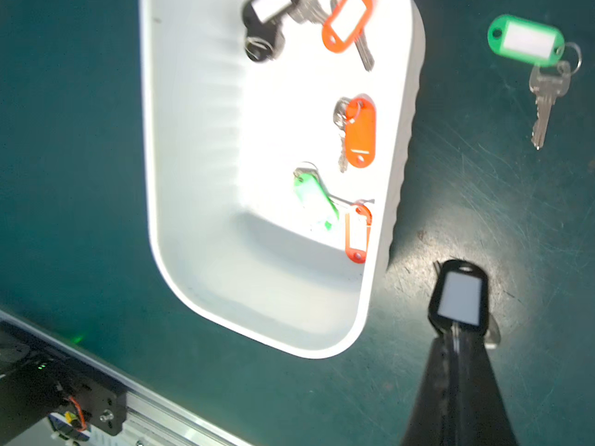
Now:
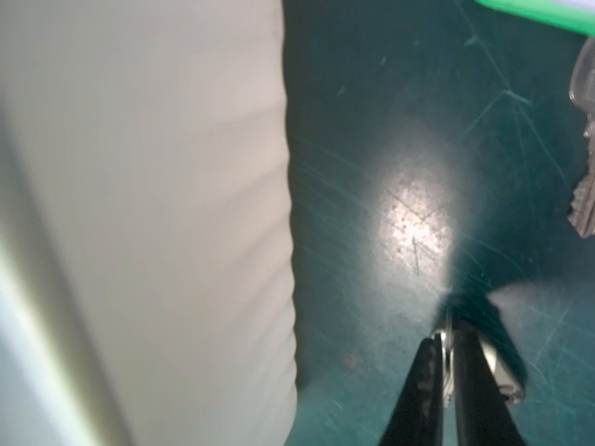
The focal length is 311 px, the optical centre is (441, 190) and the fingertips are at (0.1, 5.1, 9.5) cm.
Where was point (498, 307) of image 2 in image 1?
[500, 191]
